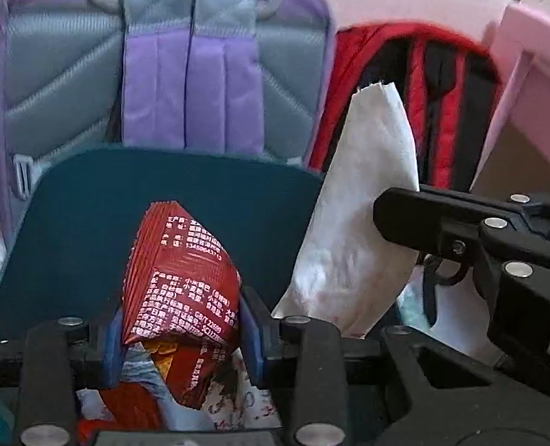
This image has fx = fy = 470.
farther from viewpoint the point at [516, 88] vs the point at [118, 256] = point at [516, 88]
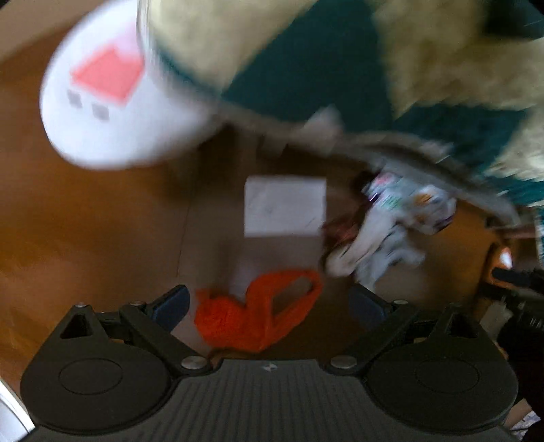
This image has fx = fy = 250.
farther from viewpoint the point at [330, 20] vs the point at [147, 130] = point at [147, 130]
